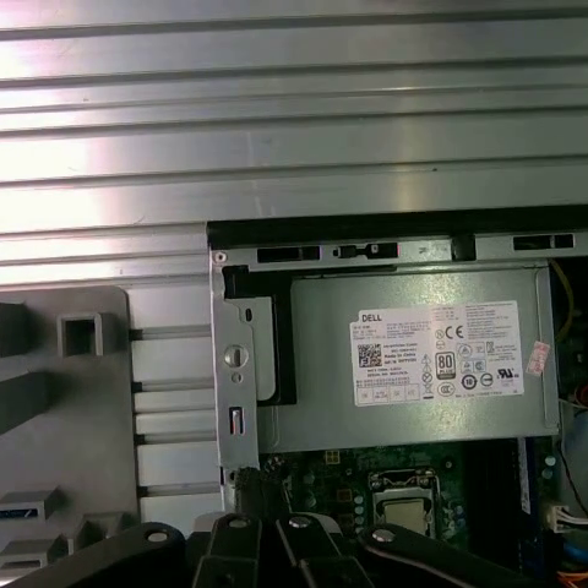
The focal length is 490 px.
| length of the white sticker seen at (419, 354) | 77 millimetres |
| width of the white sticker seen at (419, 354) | 42 millimetres |
